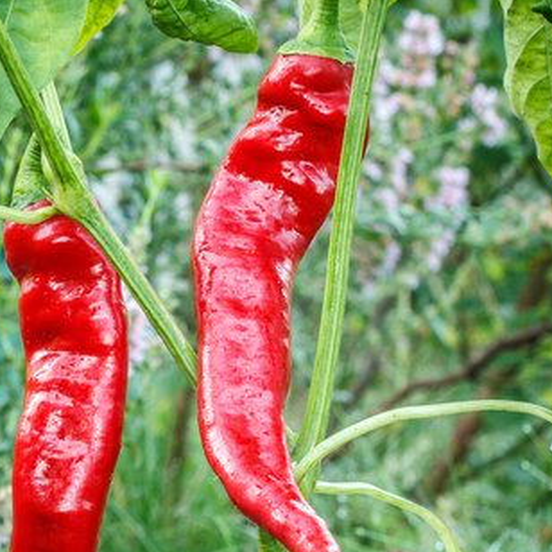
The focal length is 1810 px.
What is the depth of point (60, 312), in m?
0.51
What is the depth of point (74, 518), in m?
0.49
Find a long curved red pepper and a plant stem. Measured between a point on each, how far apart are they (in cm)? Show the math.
Long curved red pepper: at (257, 291), depth ≈ 49.1 cm
Plant stem: at (343, 228), depth ≈ 48.4 cm
Offset across the image ≈ 2.8 cm
Depth offset = 49.1 - 48.4 = 0.7 cm
Straight-line distance = √(offset across the image² + depth offset²) = √(2.8² + 0.7²) = 2.9 cm
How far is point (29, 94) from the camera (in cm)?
46.7
